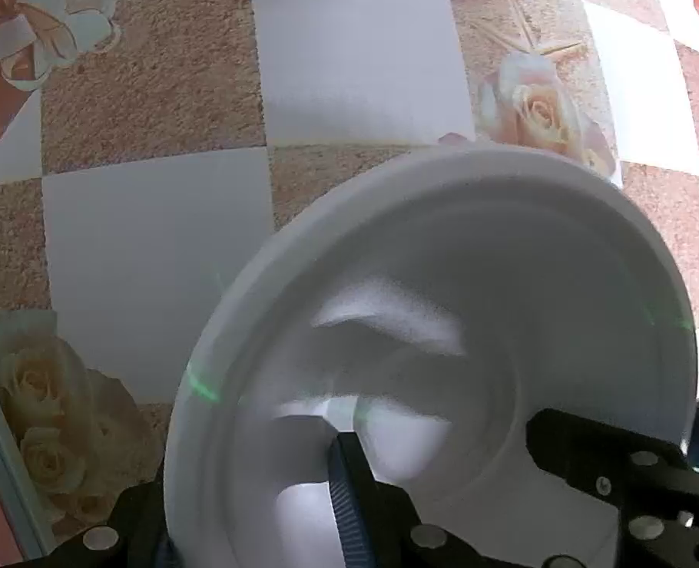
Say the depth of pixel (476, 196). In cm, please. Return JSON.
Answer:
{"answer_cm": 9.4}
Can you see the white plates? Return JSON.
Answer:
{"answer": true}
